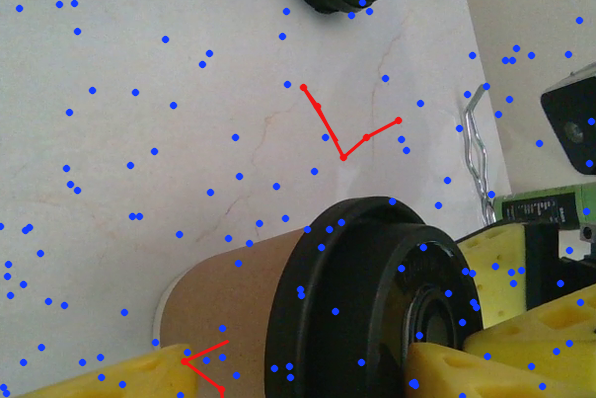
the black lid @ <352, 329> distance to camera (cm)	8
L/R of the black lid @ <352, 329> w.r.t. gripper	right
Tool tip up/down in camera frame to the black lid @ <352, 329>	up
